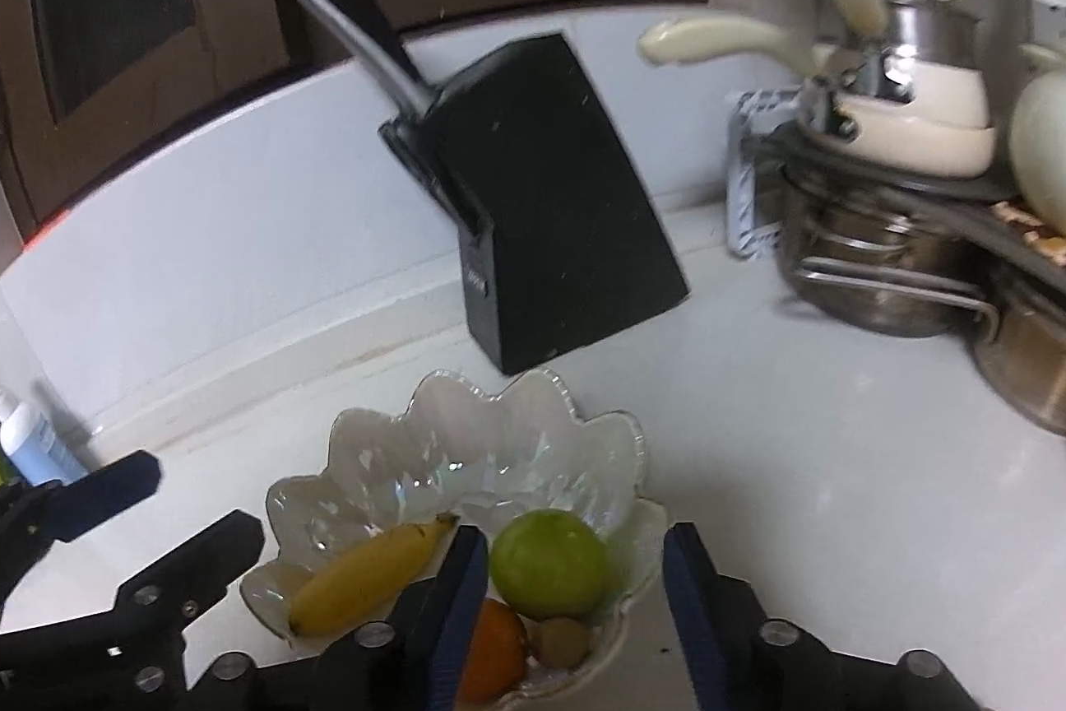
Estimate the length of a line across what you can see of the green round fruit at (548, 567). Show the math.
True span ≈ 4.5 cm
Edges: (543, 509), (553, 617)
Apparent span = sqrt((553 - 543)^2 + (617 - 509)^2) = 108 px
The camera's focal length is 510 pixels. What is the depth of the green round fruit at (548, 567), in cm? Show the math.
Distance = focal length * true span / apparent span = 510 * 4.5 / 108 = 21.2 cm
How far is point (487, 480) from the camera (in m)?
0.278
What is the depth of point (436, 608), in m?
0.084
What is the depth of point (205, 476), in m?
0.341
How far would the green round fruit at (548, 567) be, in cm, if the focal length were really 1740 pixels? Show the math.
Distance = focal length * true span / apparent span = 1740 * 4.5 / 108 = 72.5 cm
